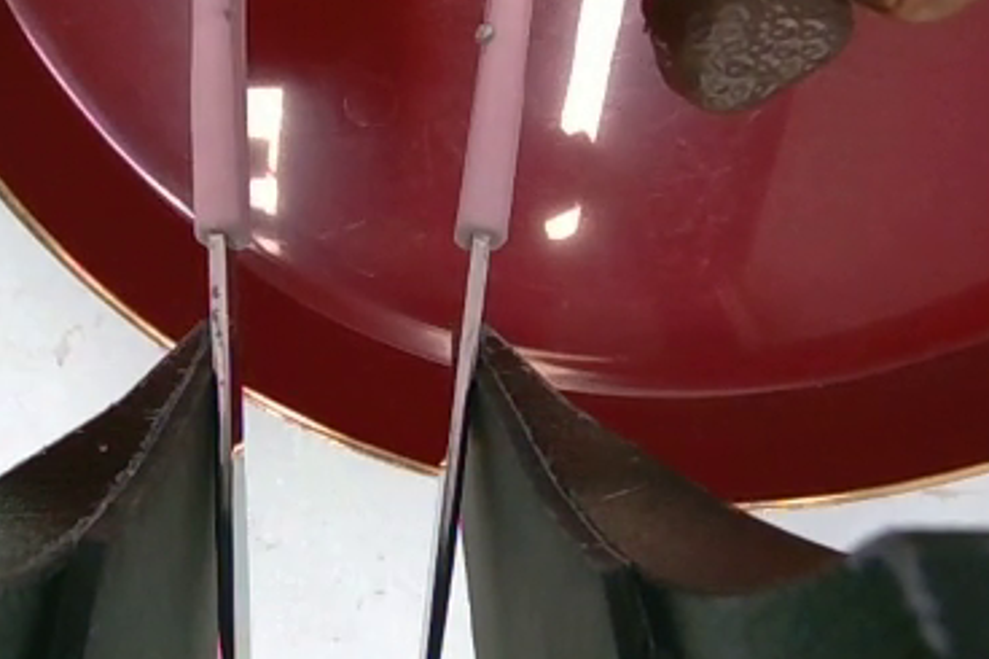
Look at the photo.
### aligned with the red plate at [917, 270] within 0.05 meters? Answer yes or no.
No

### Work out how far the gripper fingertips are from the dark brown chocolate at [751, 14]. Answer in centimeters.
8.4 centimeters

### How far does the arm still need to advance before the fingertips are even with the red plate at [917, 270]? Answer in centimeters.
4.4 centimeters

